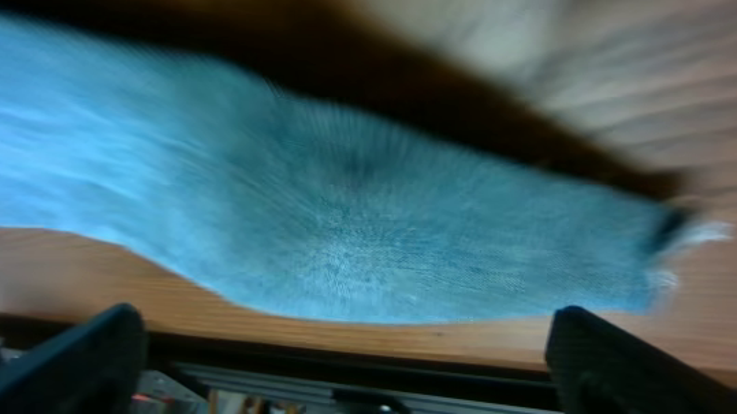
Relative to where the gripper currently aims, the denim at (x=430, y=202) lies 1.1in to the right and 0.0in up.
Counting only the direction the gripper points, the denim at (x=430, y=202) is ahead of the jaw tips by 2.1in.
